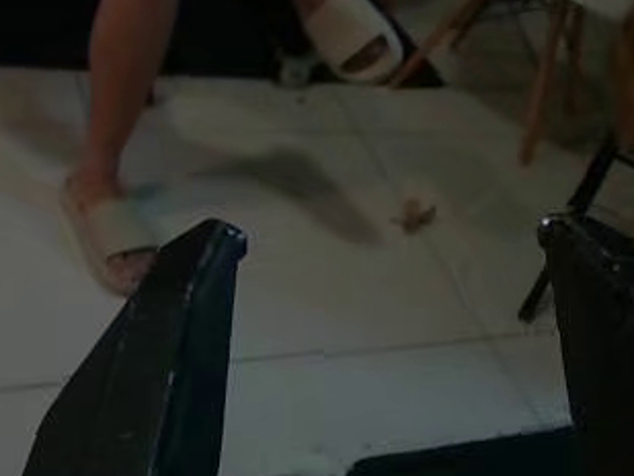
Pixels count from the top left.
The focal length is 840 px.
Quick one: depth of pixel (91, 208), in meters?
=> 1.201m
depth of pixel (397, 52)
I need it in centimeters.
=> 115.5cm
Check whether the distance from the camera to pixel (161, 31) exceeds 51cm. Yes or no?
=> yes
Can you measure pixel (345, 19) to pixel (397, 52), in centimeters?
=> 8.6cm
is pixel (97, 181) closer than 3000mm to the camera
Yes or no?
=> yes
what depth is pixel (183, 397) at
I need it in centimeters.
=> 7.9cm
